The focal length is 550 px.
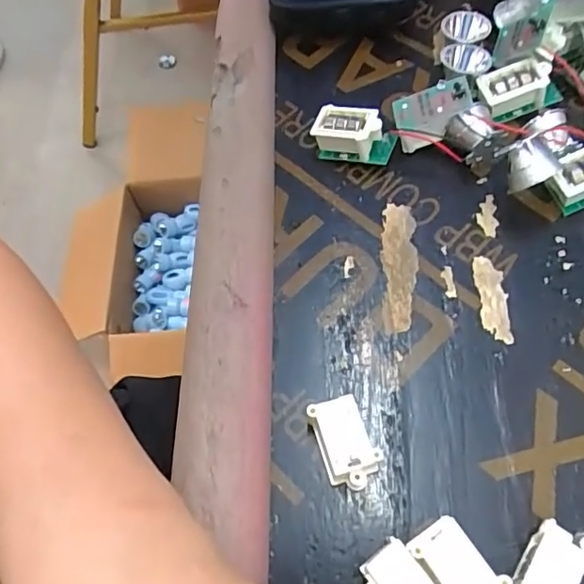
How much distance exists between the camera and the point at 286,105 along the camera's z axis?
0.26 metres

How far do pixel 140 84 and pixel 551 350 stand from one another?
4.830ft

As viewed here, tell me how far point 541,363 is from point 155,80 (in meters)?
1.43

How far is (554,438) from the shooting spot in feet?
0.61

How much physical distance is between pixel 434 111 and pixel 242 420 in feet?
0.49

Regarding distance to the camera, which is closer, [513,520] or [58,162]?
[513,520]

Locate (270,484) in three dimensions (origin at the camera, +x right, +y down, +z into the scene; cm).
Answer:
(-0.7, 6.6, 18.7)

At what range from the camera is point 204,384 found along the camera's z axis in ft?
0.65

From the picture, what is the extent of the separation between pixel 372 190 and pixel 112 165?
1.14 m

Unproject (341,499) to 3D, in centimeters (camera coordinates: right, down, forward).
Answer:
(1.7, 7.0, 18.4)

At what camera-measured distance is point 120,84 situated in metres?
1.48

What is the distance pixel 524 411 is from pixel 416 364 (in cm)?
4.0

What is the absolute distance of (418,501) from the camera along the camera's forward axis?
0.18 metres

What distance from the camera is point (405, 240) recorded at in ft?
0.74

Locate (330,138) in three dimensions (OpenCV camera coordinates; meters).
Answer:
(0.017, -0.067, 0.238)

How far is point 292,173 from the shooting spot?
0.25 m

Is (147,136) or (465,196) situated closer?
(465,196)

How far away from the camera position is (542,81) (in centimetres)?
23.2

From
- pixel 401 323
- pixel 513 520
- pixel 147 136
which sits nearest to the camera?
pixel 513 520

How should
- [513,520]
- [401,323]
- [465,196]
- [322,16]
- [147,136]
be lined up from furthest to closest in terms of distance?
[147,136]
[322,16]
[465,196]
[401,323]
[513,520]

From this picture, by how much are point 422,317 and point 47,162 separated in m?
1.32

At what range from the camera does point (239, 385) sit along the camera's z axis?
0.20m

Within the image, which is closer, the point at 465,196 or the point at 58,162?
the point at 465,196
